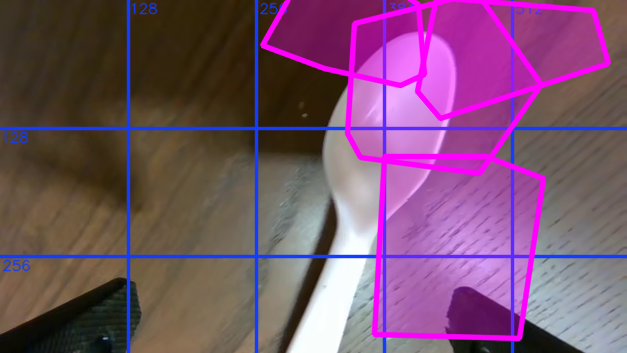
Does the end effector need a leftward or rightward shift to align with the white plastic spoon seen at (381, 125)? right
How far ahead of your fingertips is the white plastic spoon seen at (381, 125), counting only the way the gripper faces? 0.028 meters
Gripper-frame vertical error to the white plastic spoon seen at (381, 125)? up: 0.046 meters
